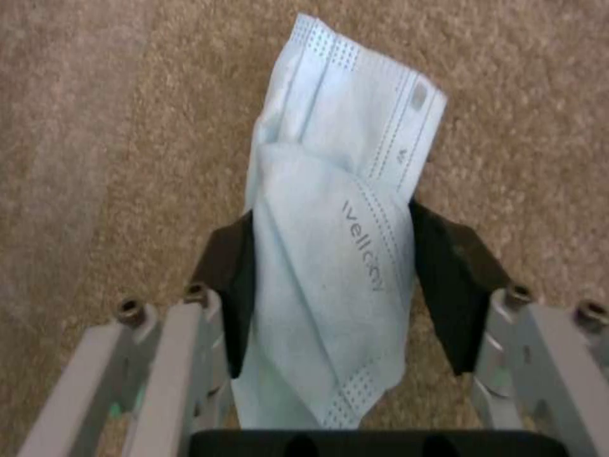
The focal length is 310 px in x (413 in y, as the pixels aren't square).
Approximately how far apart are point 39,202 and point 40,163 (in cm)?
1.4

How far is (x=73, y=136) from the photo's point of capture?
144 mm

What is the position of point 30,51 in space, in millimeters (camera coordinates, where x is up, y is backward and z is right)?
(63, -146, -131)

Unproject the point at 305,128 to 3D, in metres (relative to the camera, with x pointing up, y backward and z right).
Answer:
(0.030, -0.124, 0.000)

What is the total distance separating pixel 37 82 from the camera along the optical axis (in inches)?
5.69

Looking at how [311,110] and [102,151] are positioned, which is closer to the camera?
[311,110]

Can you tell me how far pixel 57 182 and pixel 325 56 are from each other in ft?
0.43

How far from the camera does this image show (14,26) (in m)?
0.15

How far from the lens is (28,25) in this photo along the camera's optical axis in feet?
0.48

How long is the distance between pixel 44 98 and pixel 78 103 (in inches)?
0.65

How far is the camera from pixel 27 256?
0.472ft

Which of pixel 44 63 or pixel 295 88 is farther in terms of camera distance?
pixel 44 63

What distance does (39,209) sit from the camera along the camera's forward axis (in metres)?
0.14

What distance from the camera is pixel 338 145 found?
0.12m

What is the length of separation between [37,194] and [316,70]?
138 millimetres

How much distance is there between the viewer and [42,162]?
0.14m

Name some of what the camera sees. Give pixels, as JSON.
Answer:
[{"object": "light-blue face mask", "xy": [335, 254]}]
